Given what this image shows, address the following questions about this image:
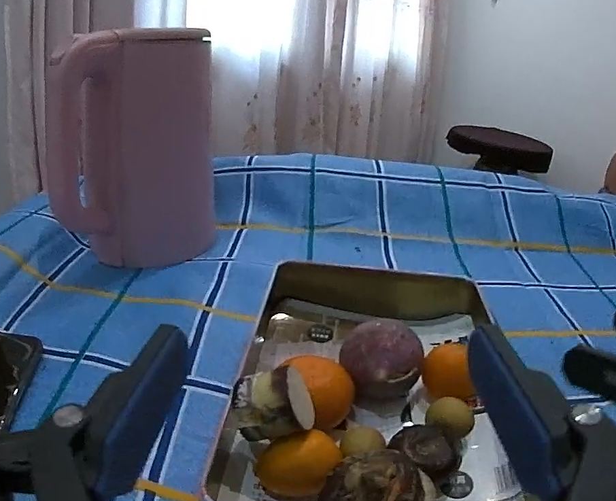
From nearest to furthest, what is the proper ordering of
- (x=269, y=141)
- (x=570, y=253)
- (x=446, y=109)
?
(x=570, y=253) → (x=269, y=141) → (x=446, y=109)

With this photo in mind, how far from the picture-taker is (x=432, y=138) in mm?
2489

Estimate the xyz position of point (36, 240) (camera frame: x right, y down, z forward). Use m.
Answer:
(-0.262, -0.005, 0.339)

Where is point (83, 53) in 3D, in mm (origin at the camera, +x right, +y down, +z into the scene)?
(-166, -139, 245)

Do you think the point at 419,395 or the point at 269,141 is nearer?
the point at 419,395

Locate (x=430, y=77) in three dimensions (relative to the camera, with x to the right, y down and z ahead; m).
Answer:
(0.712, -1.008, 2.204)

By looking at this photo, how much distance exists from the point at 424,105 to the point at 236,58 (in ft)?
4.734

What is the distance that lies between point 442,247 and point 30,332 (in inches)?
15.64

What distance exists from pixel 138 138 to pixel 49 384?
207mm

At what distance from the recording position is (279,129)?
146.3 cm

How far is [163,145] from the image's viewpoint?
1.098ft

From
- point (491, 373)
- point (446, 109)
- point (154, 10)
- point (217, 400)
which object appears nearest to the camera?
point (491, 373)

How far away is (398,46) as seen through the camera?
6.337 feet

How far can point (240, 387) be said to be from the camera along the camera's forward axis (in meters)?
0.184

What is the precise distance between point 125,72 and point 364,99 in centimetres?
158.9

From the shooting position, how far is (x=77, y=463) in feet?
0.207

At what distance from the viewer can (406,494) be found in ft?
0.447

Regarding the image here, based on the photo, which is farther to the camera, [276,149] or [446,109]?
[446,109]

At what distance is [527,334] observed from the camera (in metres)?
0.300

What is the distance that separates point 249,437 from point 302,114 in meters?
1.371

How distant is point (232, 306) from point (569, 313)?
299 millimetres

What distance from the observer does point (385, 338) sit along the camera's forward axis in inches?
9.01

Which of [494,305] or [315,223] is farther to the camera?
[315,223]
